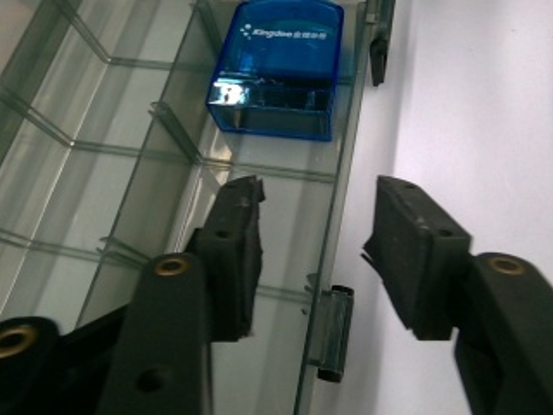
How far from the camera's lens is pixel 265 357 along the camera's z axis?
0.133 m

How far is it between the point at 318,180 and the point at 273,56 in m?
0.053

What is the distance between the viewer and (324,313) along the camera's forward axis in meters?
0.100

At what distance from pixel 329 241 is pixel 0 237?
13.0 cm

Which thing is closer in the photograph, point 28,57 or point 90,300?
point 90,300

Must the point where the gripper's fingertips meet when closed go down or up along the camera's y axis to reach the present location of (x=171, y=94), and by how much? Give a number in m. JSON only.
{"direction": "up", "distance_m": 0.042}

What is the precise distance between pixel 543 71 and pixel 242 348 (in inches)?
6.65

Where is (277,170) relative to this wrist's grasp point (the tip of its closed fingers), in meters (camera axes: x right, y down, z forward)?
(-0.014, -0.018, 0.046)

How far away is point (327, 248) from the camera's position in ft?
0.340

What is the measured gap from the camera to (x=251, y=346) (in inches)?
5.33

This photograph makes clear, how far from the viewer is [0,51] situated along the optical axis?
20.7 cm

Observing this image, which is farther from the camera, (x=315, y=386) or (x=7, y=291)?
(x=7, y=291)

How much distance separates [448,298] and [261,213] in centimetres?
8.9

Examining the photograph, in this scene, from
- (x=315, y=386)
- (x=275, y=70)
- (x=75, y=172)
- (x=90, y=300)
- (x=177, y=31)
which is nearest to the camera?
(x=90, y=300)

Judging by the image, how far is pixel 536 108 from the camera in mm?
151

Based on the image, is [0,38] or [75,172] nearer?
[75,172]

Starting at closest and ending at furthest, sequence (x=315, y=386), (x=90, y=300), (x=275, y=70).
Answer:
(x=90, y=300) < (x=315, y=386) < (x=275, y=70)

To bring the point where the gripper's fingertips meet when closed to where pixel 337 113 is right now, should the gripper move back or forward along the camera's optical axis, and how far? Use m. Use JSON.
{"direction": "forward", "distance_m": 0.044}

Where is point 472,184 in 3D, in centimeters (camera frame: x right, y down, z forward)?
(7.7, -0.9, 14.4)

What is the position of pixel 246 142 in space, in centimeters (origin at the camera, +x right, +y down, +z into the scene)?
(-1.3, -2.8, 16.4)

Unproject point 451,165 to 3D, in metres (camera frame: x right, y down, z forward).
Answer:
(0.071, -0.017, 0.148)

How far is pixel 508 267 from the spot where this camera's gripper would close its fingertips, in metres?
0.052

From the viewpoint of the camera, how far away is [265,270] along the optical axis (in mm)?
144

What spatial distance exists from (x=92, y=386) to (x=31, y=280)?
0.380ft

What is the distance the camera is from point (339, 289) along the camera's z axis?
0.358 ft

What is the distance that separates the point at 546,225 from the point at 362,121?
0.081 metres

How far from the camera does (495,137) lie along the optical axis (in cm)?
14.9
